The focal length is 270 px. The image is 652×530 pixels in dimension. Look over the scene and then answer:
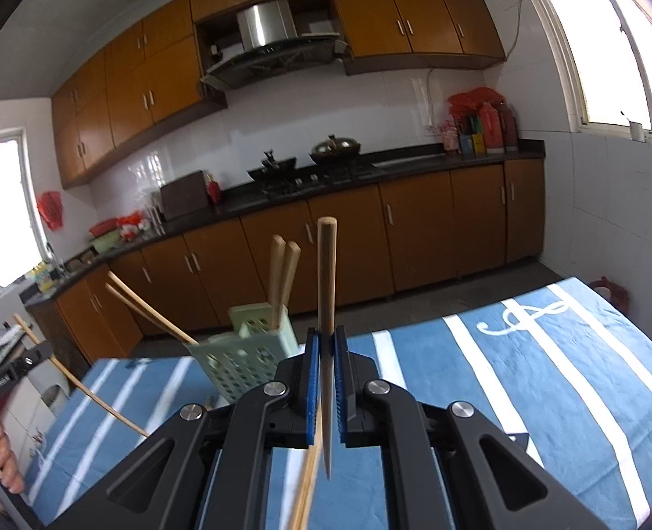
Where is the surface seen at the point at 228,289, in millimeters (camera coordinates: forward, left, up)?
(1575, 594, -149)

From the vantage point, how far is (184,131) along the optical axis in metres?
1.71

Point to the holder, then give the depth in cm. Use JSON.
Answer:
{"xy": [248, 360], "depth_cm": 30.9}

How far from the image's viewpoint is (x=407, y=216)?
140.6cm

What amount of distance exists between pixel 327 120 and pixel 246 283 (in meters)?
1.22

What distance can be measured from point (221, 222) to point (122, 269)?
35.52 inches

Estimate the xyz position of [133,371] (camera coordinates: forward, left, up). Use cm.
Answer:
(46.7, 44.0, -24.2)

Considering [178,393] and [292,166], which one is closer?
[178,393]

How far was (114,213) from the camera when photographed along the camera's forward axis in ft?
6.34

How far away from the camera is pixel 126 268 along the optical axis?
151.7 cm

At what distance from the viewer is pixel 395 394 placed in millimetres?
73

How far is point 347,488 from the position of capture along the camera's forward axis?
219 millimetres

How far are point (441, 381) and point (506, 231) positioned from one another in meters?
1.51

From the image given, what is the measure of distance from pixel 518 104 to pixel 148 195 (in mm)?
2880

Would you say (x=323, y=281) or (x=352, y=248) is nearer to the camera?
(x=323, y=281)

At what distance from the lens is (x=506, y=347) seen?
34.2 centimetres

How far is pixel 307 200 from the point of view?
4.515ft

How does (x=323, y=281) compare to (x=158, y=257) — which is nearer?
(x=323, y=281)
